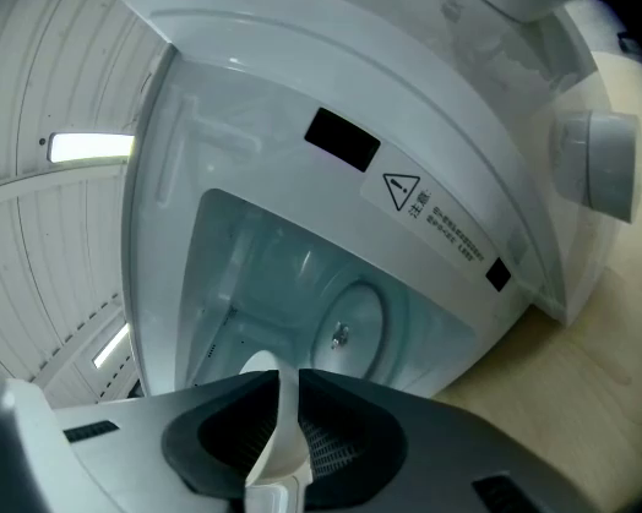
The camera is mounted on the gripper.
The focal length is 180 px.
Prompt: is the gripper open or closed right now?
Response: Looks closed

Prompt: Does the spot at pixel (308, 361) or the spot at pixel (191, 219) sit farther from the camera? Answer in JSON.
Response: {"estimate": "spot at pixel (308, 361)"}

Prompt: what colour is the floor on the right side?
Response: Light beige / tan

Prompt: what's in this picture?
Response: A wrist or gripper camera view of a white appliance with a warning label and an opening into a bluish tub with a round disc inside, with a pale wood-look floor at the right.

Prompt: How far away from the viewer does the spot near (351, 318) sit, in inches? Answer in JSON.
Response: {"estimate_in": 10.3}

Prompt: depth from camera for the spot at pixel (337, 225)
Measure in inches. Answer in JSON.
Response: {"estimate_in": 2.6}

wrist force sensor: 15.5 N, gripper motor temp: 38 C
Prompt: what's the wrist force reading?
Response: The wrist force sensor reads 15.5 N.

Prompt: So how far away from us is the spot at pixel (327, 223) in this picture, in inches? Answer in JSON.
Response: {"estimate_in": 2.6}

